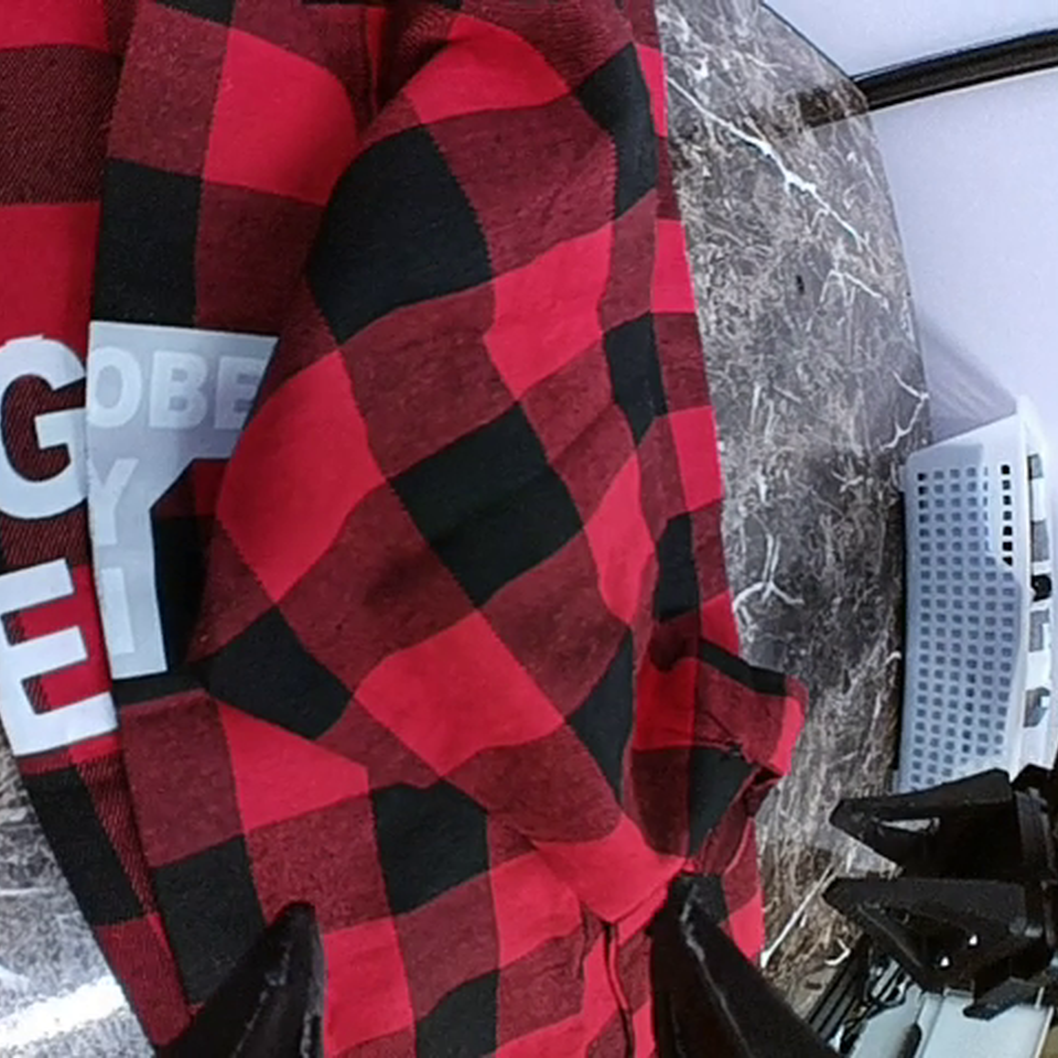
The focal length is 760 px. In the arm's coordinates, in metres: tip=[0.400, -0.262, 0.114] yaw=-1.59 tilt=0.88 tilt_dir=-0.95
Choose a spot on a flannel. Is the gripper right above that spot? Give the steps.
Flannel: at (450, 710)
Where the gripper would land: (228, 801)
Error right in the image ≈ 0.054 m
Error up in the image ≈ 0.016 m
Image right, in the arm's axes = (cos(yaw), sin(yaw)) = (cos(-1.59), sin(-1.59)) = (-0.019, -1.000)
Image up, in the arm's axes = (-sin(yaw), cos(yaw)) = (1.000, -0.019)
Move = error right * image right + error up * image up = 0.054 * (-0.019, -1.000) + 0.016 * (1.000, -0.019) = (0.015, -0.054) m
Goal = tip + move = (0.400, -0.262) + (0.015, -0.054) = (0.415, -0.316) m
Length of the move = sqrt(0.015^2 + (-0.054)^2) = 0.056 m
Lined up (within 0.02 m)? 0.056 >= 0.02, so no
